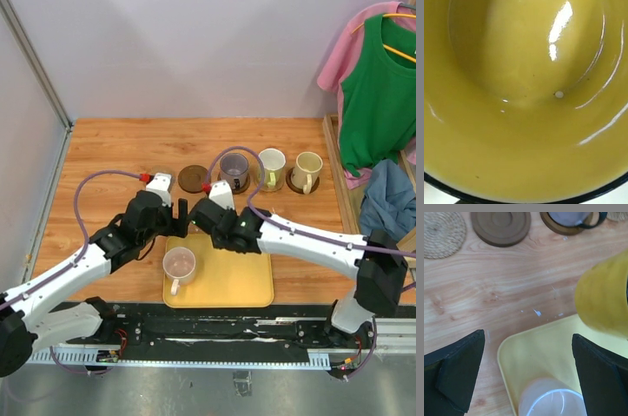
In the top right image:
Input: Estimate how far from the lens the yellow cup at pixel (524,59) is.
Output: Around 15.2 cm.
Input: what depth is the spot at pixel (543,23) at
Output: Around 14.8 cm.
Input: For my depth test, please say which of the spot at pixel (533,111) and the spot at pixel (609,103) is the farther object.
Output: The spot at pixel (533,111).
Input: what's the real distance the spot at pixel (609,103) to the yellow cup at pixel (524,59)
Output: Around 5.0 cm.
Input: Looking at this photo, what's the depth of the spot at pixel (508,154)?
Output: Around 11.3 cm.
Input: how far away is the spot at pixel (483,96) from the camera in this shot
Output: Around 14.5 cm.
Input: Check whether the distance from the camera to the spot at pixel (534,3) exceeds 7 cm. Return a boolean.
Output: True
Input: What depth would a depth sensor at the camera report for the spot at pixel (450,47)?
Output: Around 14.2 cm.
